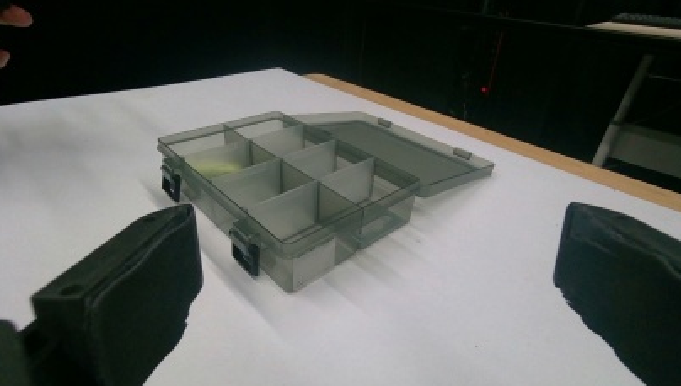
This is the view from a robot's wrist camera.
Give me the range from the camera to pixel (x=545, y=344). 0.212 meters
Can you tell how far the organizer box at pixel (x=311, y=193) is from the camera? 0.273 meters
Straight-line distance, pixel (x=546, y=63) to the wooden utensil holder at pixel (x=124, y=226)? not in the image
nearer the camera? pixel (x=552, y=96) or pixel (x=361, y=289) pixel (x=361, y=289)
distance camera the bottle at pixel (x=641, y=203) no bottle in this image
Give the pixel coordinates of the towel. no towel in view
